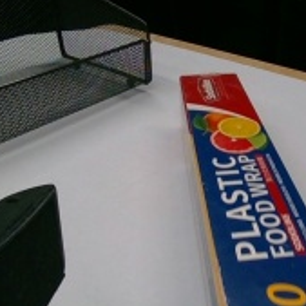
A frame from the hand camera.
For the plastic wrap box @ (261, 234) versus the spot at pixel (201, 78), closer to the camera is the plastic wrap box @ (261, 234).
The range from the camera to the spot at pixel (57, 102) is thirty-nine centimetres.
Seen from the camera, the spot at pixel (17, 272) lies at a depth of seven centimetres.
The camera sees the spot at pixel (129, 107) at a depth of forty-four centimetres.
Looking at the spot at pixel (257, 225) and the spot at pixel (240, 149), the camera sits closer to the spot at pixel (257, 225).
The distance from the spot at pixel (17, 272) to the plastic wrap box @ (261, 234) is thirteen centimetres.
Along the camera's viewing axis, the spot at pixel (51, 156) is thirty-six centimetres out.
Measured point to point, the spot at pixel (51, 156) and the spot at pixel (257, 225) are twenty-two centimetres apart.
